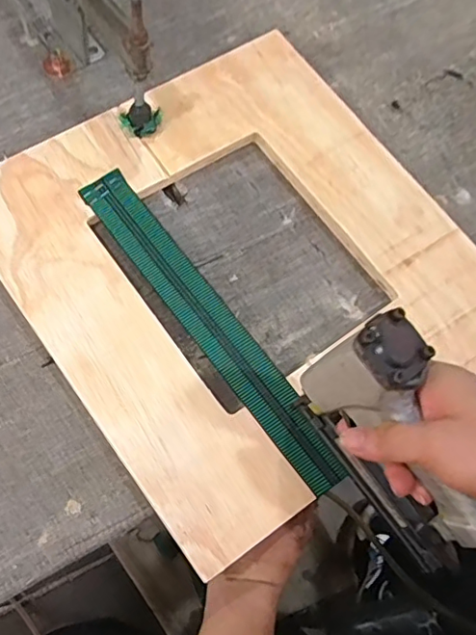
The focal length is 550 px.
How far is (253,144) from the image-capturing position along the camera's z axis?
62.9cm

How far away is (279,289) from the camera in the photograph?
0.563 meters

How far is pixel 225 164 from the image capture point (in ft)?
2.027

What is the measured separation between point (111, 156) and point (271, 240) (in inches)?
7.08

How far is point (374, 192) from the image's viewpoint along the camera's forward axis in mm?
612

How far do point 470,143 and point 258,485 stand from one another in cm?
44.4

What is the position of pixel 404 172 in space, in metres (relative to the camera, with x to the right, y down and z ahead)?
(0.159, -0.135, 0.626)

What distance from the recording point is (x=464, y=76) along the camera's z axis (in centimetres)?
72.0

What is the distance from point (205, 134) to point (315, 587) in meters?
0.743

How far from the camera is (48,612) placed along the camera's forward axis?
0.816 metres

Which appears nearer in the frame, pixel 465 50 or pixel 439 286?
pixel 439 286

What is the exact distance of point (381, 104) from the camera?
684mm

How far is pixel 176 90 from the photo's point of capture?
630 millimetres

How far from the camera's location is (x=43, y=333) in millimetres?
489

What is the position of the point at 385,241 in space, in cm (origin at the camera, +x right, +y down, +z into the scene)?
(13.8, -6.6, 59.0)

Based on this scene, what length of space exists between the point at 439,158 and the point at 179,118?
27.4 cm

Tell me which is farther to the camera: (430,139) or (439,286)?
(430,139)

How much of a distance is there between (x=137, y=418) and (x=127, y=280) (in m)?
0.134

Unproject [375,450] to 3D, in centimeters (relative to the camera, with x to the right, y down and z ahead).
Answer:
(9.2, 9.3, 38.7)

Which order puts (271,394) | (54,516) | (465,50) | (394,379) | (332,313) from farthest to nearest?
(465,50) > (332,313) > (271,394) > (54,516) > (394,379)

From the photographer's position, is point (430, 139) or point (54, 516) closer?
point (54, 516)

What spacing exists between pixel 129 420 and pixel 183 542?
0.114m

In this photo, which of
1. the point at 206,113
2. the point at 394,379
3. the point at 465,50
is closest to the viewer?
the point at 394,379
